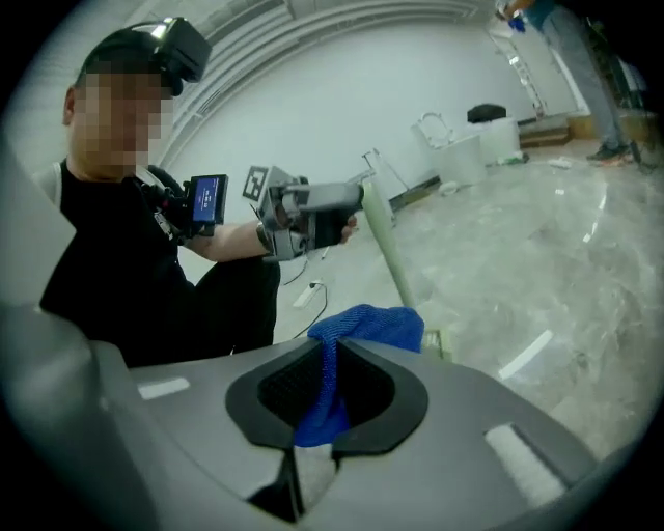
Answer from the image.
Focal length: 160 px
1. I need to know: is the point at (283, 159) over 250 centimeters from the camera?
no
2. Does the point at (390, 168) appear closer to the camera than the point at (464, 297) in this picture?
no
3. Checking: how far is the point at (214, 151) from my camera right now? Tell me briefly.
It's roughly 157 centimeters from the lens.
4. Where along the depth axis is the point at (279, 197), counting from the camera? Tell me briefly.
It's about 22 centimeters away.
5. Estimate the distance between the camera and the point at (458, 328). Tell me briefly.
31 centimeters or so.
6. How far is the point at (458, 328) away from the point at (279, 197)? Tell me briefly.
Roughly 48 centimeters in a straight line.
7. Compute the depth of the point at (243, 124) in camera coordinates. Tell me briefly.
Somewhere near 147 centimeters.
